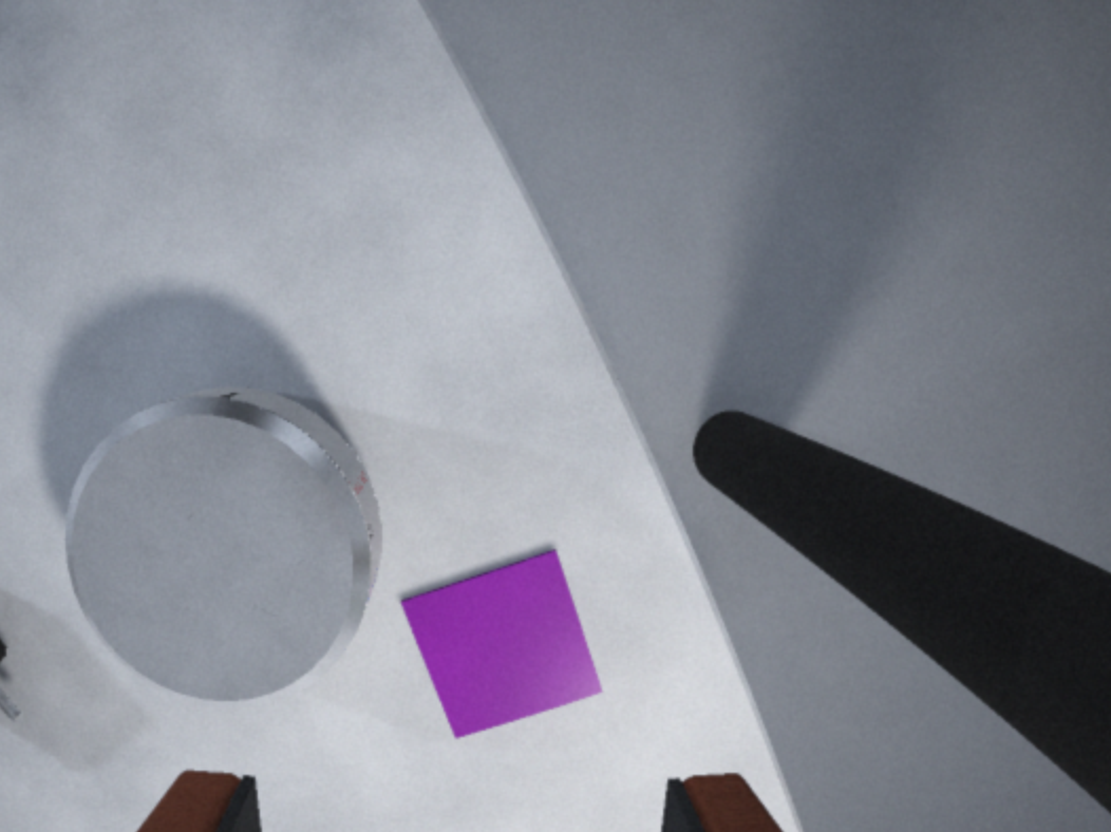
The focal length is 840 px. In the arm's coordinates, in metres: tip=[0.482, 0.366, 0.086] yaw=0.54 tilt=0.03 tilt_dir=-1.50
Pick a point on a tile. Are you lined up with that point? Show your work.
Tile: pixel (503, 645)
Going straight down, the gripper lands at: (468, 550)
Gap right in the image ≈ 0.011 m
Gap up in the image ≈ -0.029 m
Image right, in the arm's axes = (cos(yaw), sin(yaw)) = (cos(0.54), sin(0.54)) = (0.858, 0.514)
Image up, in the arm's axes = (-sin(yaw), cos(yaw)) = (-0.514, 0.858)
Move = gap right × image right + gap up × image up = 0.011 × (0.858, 0.514) + (-0.029) × (-0.514, 0.858) = (0.024, -0.019) m
New position = tip + move = (0.482, 0.366) + (0.024, -0.019) = (0.506, 0.347) m
Length of the move = √(0.024² + (-0.019)²) = 0.031 m
Lined up (within 0.02 m)? 0.031 ≥ 0.02, so no
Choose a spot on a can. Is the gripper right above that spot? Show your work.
Can: pixel (224, 545)
Going straight down, the gripper lands at: (468, 550)
Gap right in the image ≈ -0.062 m
Gap up in the image ≈ 0.010 m
Image right, in the arm's axes = (cos(yaw), sin(yaw)) = (cos(0.54), sin(0.54)) = (0.858, 0.514)
Image up, in the arm's axes = (-sin(yaw), cos(yaw)) = (-0.514, 0.858)
Move = gap right × image right + gap up × image up = -0.062 × (0.858, 0.514) + 0.010 × (-0.514, 0.858) = (-0.058, -0.023) m
New position = tip + move = (0.482, 0.366) + (-0.058, -0.023) = (0.424, 0.343) m
Length of the move = √((-0.058)² + (-0.023)²) = 0.062 m
Lined up (within 0.02 m)? 0.062 ≥ 0.02, so no
